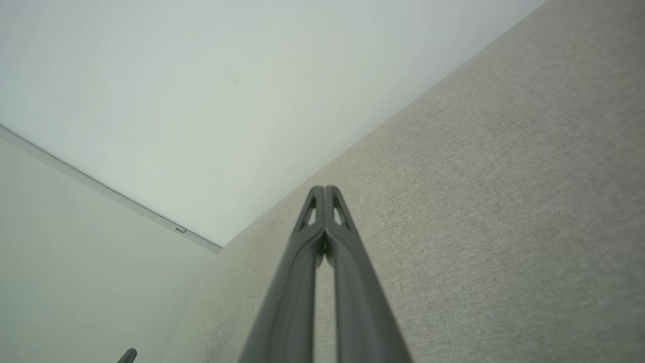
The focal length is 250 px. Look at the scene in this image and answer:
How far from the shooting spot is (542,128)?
0.204 metres

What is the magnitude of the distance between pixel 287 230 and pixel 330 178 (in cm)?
12.5

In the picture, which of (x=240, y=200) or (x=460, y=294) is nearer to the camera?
(x=460, y=294)

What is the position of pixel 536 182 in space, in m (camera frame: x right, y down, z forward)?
(0.163, 0.002, 0.182)

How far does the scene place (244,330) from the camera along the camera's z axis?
348 mm

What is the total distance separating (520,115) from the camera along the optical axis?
0.230 metres

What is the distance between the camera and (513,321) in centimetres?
14.8

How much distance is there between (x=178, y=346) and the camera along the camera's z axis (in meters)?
0.519

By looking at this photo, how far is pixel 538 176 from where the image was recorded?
0.184 meters

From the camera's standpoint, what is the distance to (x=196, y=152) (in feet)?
2.412

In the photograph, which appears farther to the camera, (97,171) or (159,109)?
(97,171)

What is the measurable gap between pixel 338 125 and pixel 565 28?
437 mm

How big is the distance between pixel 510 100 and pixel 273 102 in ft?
1.620

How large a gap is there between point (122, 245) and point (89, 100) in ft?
1.635

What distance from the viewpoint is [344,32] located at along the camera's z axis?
1.662 feet

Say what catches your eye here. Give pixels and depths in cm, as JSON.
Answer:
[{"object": "thin pale strip", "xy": [101, 189], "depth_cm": 89.2}]

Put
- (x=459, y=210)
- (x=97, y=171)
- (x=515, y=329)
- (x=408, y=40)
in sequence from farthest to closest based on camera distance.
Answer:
1. (x=97, y=171)
2. (x=408, y=40)
3. (x=459, y=210)
4. (x=515, y=329)

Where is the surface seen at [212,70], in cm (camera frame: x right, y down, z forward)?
(-26.1, -25.9, 58.5)
